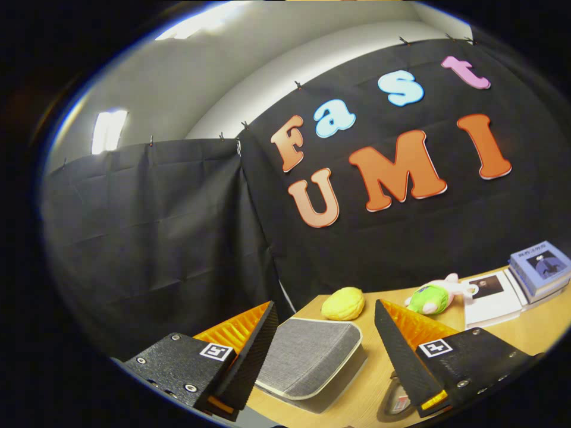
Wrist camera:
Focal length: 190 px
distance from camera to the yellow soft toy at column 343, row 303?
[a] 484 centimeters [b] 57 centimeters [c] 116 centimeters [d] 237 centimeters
b
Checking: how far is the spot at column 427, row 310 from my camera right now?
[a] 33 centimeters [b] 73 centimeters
a
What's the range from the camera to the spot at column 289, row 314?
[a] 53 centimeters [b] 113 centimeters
b
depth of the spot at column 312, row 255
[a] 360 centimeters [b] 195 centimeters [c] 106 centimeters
c
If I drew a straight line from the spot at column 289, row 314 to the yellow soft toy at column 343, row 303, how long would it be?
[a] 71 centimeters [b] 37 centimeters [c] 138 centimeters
a
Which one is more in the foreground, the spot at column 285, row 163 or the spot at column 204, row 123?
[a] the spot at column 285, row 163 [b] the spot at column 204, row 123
a
